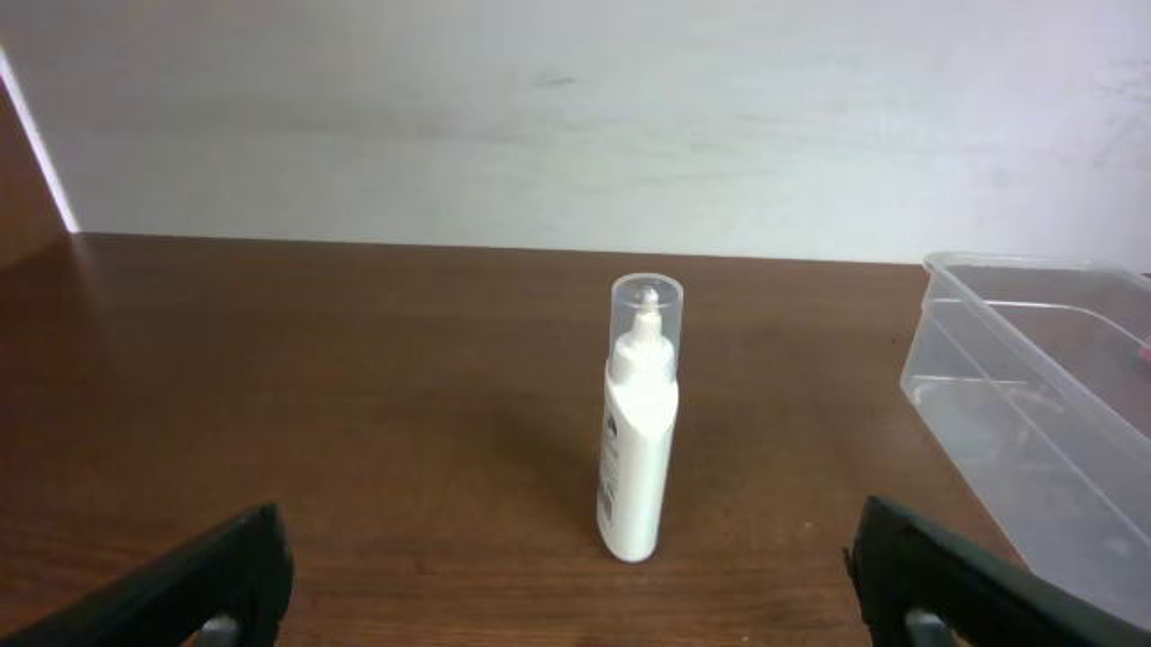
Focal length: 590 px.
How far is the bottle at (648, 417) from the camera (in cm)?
25.3
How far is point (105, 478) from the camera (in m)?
0.325
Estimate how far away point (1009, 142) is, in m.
0.559
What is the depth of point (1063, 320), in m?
0.389
